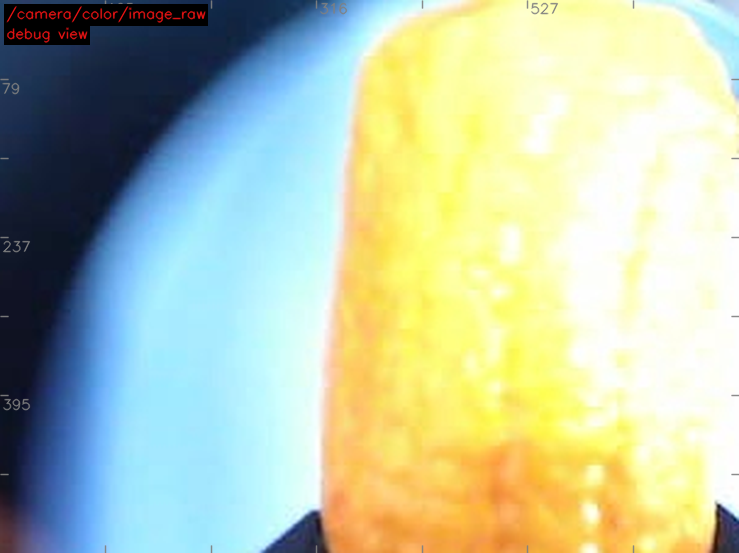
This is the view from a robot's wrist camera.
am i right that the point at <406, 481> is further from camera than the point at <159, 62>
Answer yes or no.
No
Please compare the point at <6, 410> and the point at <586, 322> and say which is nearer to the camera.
The point at <586, 322>
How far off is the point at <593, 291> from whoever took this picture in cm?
Approximately 9.2 cm
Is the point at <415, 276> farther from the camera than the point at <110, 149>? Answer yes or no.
No
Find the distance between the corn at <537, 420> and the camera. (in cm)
Approximately 9.1 cm
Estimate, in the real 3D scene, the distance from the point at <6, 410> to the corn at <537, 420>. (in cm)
Approximately 22.4 cm
